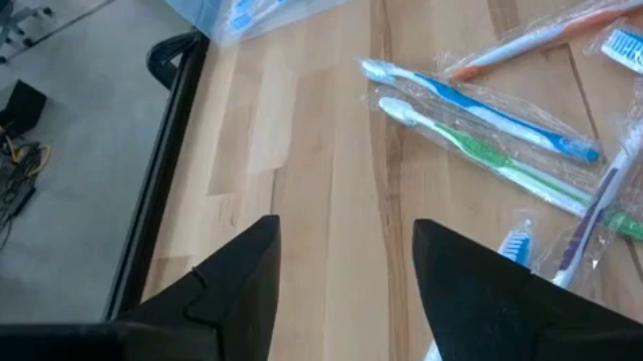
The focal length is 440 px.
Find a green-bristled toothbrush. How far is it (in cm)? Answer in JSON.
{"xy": [536, 181], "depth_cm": 25.1}
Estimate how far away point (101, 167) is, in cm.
229.1
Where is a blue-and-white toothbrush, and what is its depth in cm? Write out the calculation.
Pixel: (382, 73)
Endpoints: (361, 63), (598, 156)
Size in pixels = sqrt((598 - 361)^2 + (156 - 63)^2) = 255 px
True size: about 18.2 cm
Distance = focal length * true size / size in pixels = 440 * 18.2 / 255 = 31.4 cm
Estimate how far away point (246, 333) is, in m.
0.07
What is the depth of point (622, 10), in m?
0.28
